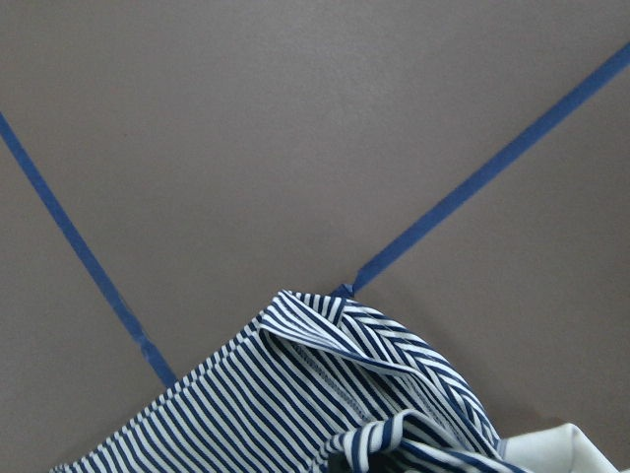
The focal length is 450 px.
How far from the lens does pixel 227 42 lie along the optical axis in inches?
12.23

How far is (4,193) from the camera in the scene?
326 mm

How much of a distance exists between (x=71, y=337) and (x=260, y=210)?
15.1cm

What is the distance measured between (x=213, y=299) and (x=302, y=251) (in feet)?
0.209

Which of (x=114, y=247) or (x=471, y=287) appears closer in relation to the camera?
(x=471, y=287)

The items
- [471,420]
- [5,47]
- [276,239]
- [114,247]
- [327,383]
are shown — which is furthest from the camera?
[5,47]

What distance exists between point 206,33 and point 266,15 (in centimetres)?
4.4

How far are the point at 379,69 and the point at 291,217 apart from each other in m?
0.108

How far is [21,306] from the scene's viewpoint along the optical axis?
309mm

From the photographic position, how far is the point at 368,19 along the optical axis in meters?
0.294

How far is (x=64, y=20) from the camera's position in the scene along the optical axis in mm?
340

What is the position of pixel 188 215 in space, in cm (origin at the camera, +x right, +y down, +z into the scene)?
(-8.3, -1.3, 29.6)

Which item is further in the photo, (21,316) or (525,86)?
(21,316)

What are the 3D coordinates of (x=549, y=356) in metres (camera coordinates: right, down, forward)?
(0.126, 0.065, 0.245)

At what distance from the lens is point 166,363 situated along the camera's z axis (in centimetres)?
28.4

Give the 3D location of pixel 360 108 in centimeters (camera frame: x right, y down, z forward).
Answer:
(2.8, -7.9, 28.5)

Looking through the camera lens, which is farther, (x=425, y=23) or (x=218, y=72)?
(x=218, y=72)

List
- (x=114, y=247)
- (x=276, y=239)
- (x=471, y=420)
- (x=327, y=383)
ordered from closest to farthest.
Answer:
(x=471, y=420) < (x=327, y=383) < (x=276, y=239) < (x=114, y=247)

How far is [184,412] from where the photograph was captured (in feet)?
0.898

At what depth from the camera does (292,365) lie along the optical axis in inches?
10.38

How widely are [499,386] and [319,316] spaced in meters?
0.106

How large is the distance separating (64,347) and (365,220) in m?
0.213

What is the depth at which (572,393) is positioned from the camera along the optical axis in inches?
9.51
